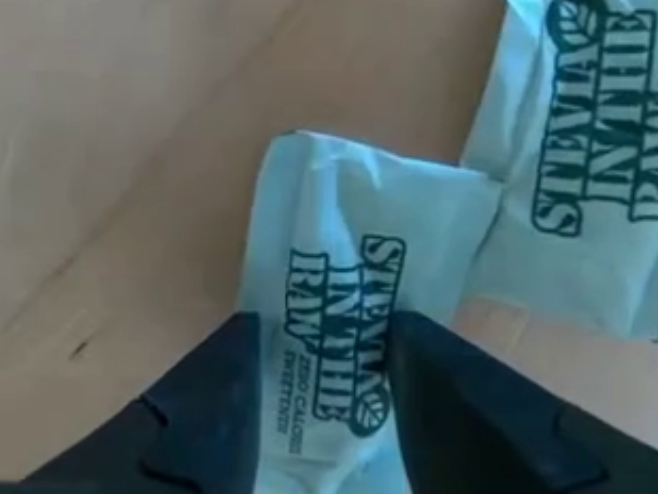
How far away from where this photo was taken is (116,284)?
98mm

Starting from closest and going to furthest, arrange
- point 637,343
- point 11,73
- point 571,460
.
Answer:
point 571,460, point 11,73, point 637,343

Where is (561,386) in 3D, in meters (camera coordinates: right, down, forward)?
(0.034, 0.021, 0.108)

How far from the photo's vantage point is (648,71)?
92 millimetres

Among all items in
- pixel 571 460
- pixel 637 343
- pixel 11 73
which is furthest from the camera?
pixel 637 343

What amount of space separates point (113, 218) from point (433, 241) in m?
0.044

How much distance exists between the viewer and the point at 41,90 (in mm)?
87

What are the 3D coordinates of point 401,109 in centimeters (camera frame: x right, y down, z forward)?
(0.9, -1.8, 9.2)

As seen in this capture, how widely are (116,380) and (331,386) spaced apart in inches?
1.29

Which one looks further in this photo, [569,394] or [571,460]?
[569,394]

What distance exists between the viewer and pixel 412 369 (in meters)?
0.094

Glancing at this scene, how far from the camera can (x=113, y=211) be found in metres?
0.094

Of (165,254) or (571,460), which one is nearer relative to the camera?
(571,460)

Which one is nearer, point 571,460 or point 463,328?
point 571,460

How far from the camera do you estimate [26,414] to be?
10.4 centimetres

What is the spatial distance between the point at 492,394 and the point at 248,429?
0.030 m

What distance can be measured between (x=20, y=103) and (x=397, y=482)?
7.7cm

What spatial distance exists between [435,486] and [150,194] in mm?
53

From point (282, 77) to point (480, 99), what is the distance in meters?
0.026

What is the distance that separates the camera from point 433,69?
0.090 m

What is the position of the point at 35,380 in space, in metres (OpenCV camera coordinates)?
(-0.045, 0.021, 0.102)

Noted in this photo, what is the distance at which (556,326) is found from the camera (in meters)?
0.105

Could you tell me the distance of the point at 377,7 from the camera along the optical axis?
3.43 inches
